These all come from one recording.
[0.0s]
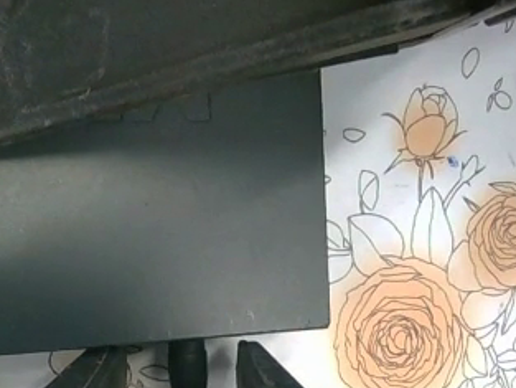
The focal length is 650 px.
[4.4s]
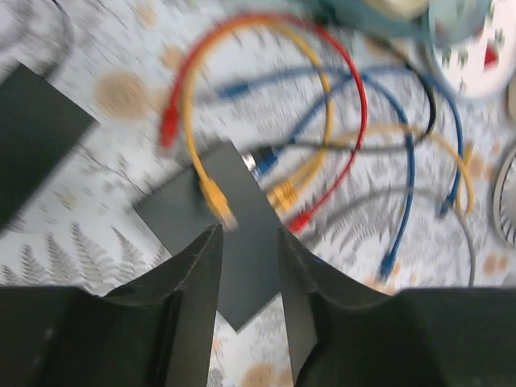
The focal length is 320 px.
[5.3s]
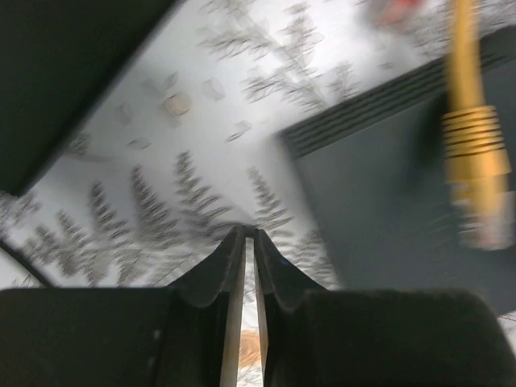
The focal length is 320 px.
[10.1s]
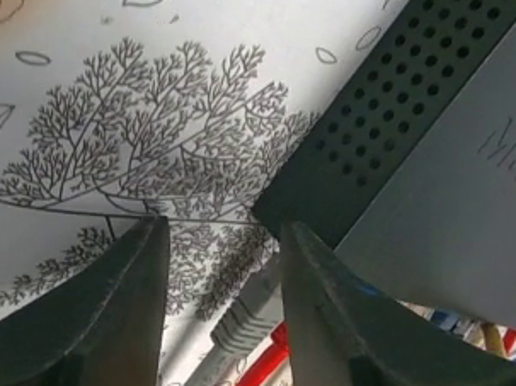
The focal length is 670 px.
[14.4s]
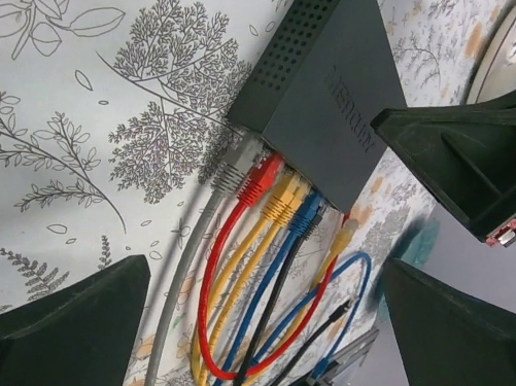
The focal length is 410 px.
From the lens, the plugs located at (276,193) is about 10.0 inches away.
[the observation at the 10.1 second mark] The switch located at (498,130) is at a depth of 6.2 inches.
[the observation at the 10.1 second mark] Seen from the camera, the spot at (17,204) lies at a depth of 4.9 inches.
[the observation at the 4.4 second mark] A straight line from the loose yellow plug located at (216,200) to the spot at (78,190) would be 4.4 inches long.
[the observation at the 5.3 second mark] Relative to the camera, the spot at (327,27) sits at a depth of 4.3 inches.
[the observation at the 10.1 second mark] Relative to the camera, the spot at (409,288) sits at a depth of 7.2 inches.
